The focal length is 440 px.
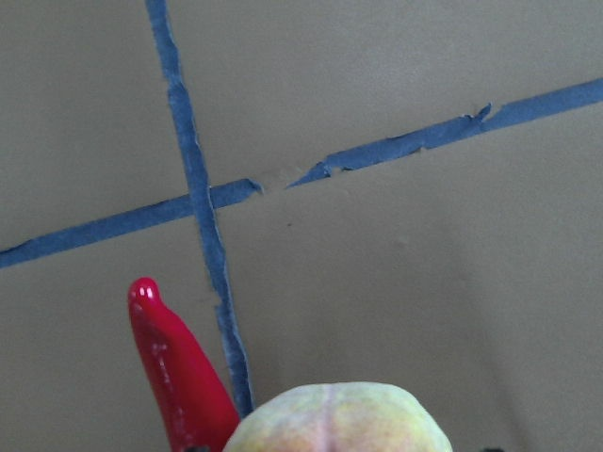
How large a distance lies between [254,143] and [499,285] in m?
0.123

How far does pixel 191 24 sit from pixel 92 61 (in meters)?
0.053

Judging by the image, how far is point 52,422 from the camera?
0.629 feet

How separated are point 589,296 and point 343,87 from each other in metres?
0.136

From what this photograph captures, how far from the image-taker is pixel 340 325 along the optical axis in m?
0.184

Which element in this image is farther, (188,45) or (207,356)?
(188,45)

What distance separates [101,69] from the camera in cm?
21.5

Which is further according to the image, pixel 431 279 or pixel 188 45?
pixel 188 45

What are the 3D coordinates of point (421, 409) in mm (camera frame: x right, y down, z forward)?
(38, 60, 140)

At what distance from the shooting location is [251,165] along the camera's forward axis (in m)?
0.199

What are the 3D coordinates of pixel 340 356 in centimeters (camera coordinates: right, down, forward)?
(1.6, 5.5, 18.2)

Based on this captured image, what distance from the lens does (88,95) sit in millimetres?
213

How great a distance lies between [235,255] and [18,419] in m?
0.122

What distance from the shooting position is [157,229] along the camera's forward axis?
7.84 inches

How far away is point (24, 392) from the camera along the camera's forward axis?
19.5 cm

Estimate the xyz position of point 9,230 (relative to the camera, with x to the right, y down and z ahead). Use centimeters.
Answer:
(-14.0, 0.3, 20.7)

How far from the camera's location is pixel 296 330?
186 mm

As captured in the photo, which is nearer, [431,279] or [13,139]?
[431,279]

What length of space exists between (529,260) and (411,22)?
119 millimetres

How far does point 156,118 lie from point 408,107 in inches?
4.62

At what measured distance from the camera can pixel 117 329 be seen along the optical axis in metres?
0.194
